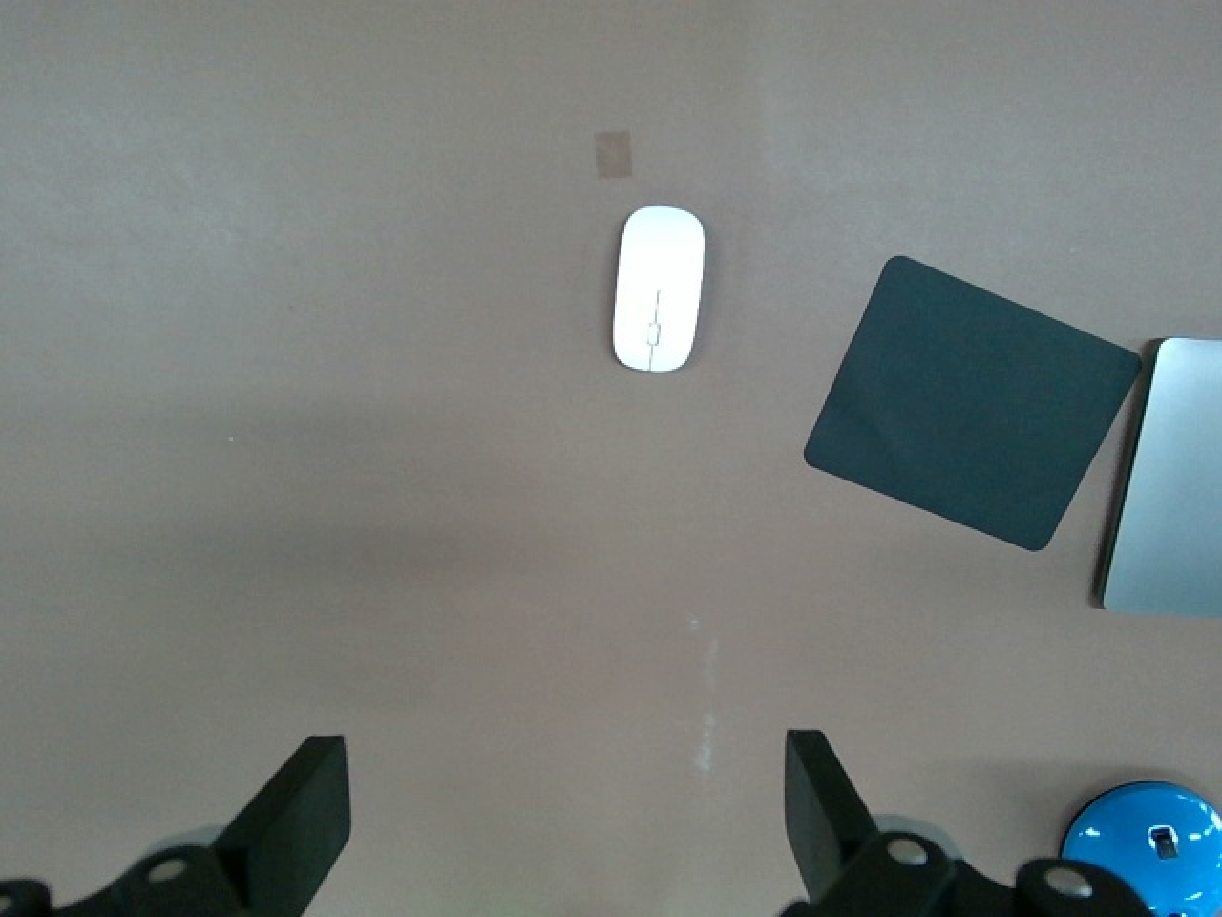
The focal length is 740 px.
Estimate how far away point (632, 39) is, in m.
0.49
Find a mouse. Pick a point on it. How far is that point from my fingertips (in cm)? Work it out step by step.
Where the fingertips would meet: at (570, 746), depth ≈ 16.4 cm
Mouse: at (659, 289), depth ≈ 50.7 cm
Forward = object depth − fingertip depth = 50.7 − 16.4 = 34.3 cm
Right of the fingertips ≈ 4.0 cm
Down from the fingertips ≈ -18.4 cm
Total distance = √(forward² + right² + down²) = √(34.3² + 4.0² + (-18.4)²) = 39.1 cm
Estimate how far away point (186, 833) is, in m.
0.62
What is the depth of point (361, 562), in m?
0.57
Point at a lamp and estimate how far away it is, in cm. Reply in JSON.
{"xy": [1148, 843], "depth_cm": 59.7}
